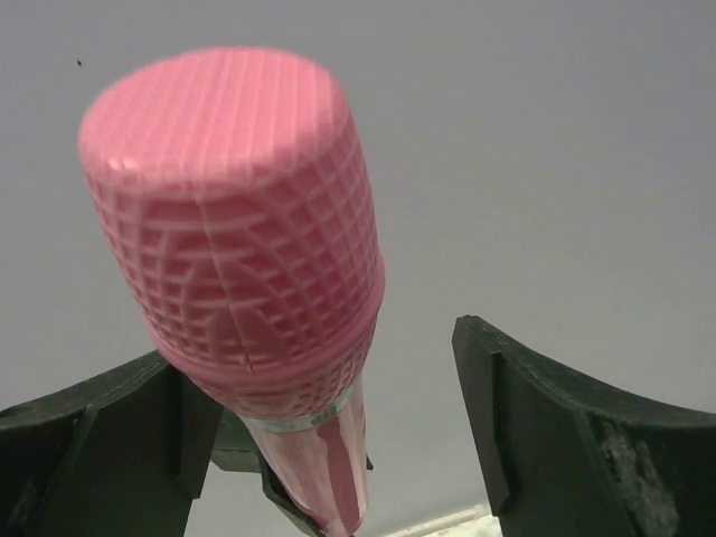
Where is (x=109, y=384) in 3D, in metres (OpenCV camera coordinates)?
(-0.052, 0.023, 0.090)

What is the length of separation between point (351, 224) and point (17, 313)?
0.374 m

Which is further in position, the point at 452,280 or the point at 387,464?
the point at 387,464

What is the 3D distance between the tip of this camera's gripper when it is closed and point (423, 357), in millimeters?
226

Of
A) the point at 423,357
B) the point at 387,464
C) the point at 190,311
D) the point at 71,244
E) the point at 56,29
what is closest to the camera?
the point at 190,311

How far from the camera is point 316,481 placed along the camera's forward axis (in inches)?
4.78

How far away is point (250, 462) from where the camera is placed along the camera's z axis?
0.193m

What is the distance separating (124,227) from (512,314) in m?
0.329

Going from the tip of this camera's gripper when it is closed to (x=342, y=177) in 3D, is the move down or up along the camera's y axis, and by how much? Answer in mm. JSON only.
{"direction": "up", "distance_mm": 32}

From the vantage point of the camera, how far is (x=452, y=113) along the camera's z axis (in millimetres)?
272

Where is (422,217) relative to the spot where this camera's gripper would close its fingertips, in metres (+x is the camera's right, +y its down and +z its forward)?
(0.048, -0.056, 0.155)

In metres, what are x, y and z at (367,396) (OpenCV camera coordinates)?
(0.006, 0.108, 0.379)

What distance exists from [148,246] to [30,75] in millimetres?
282

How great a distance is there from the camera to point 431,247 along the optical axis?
1.032 feet

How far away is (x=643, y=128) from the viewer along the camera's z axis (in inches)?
11.00

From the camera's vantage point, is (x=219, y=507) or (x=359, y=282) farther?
(x=219, y=507)

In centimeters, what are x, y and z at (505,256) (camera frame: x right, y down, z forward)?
(10.5, -1.0, 32.0)

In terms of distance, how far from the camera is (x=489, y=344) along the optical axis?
0.380 ft

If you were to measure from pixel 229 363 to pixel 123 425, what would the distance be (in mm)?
35

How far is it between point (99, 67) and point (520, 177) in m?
0.267

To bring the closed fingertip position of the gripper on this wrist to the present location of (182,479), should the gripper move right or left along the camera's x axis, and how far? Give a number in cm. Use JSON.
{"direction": "left", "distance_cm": 3.9}

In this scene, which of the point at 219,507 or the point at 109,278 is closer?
the point at 109,278

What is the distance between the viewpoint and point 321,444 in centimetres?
10.3

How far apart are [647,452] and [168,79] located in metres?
0.077

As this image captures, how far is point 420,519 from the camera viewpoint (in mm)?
458

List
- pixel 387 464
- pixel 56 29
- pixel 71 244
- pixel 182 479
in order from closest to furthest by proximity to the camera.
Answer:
1. pixel 182 479
2. pixel 56 29
3. pixel 71 244
4. pixel 387 464

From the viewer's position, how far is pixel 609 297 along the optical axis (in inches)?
13.34
